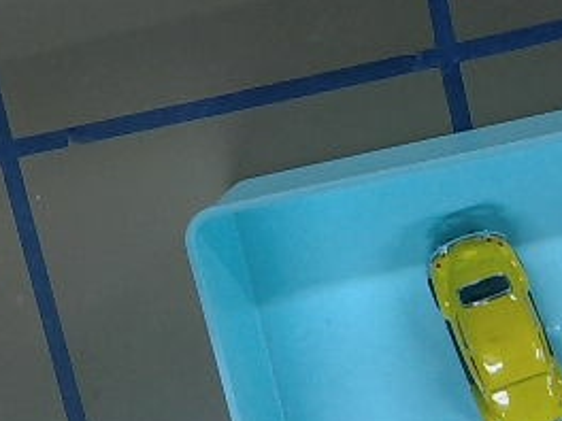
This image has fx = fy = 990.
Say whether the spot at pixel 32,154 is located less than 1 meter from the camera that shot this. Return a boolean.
true
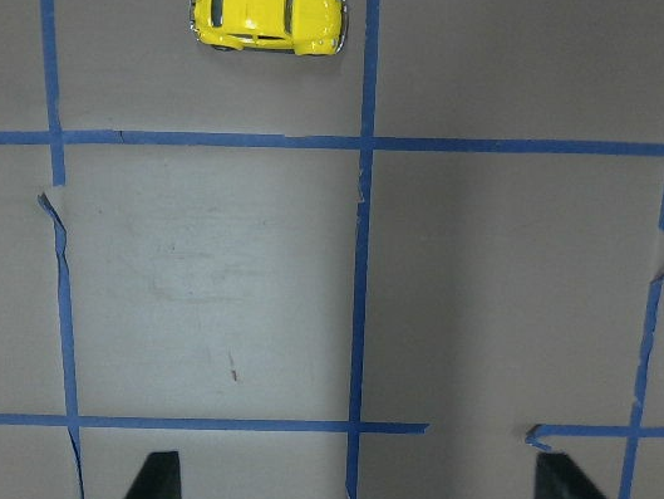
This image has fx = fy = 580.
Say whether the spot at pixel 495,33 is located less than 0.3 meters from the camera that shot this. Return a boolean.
false
